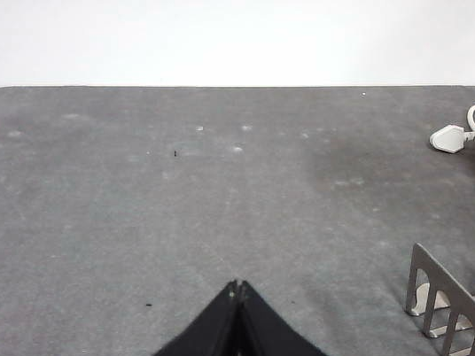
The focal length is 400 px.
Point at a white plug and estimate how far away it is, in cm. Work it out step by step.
Pixel: (448, 139)
Edge pixels: (447, 125), (447, 151)
Size in the image = 151 - 125 = 26 px
Actual size ~ 3.3 cm
Depth = focal length * actual size / size in the image = 400 * 3.3 / 26 = 50.8 cm
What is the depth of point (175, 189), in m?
0.410
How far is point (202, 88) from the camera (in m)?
0.706
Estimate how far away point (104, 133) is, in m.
0.529
